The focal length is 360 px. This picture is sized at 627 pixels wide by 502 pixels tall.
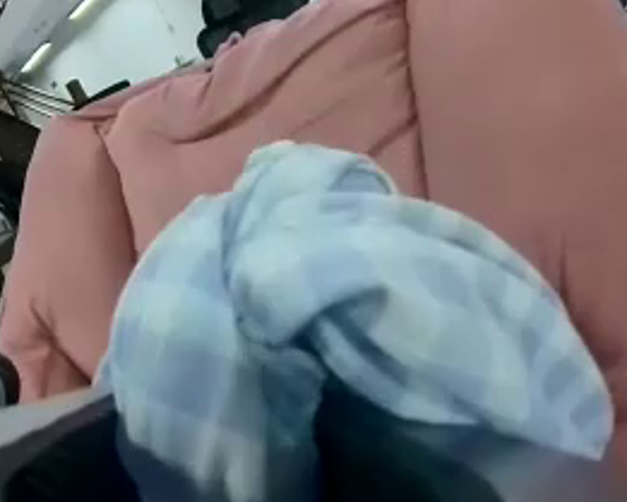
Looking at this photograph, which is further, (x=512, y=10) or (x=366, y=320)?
(x=512, y=10)

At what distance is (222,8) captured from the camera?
1.304 meters

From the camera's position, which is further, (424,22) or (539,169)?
(424,22)

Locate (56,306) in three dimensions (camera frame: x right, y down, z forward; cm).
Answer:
(-30.4, 7.5, 36.6)

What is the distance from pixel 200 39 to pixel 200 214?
5.317ft

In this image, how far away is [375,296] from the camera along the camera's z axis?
77 millimetres

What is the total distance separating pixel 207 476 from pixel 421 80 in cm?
29.3

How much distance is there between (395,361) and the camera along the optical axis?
0.076 meters

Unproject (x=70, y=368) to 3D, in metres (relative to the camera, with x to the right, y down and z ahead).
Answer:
(-0.287, 0.153, 0.371)

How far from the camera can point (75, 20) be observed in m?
3.741

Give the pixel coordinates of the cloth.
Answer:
(296, 296)

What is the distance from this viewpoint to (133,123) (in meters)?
0.377

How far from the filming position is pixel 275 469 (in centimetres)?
7.8

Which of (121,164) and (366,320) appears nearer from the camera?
(366,320)

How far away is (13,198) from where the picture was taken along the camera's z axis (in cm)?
163.3

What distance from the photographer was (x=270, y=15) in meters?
1.310

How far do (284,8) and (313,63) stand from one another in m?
1.310

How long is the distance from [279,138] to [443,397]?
0.280m
